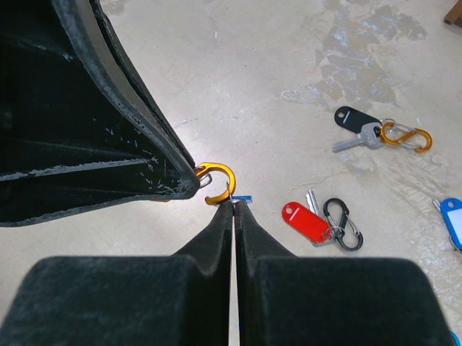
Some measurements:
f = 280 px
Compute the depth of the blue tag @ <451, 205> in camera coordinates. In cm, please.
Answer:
26
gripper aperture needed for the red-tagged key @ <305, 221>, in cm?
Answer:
2
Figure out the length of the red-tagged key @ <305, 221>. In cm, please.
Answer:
5
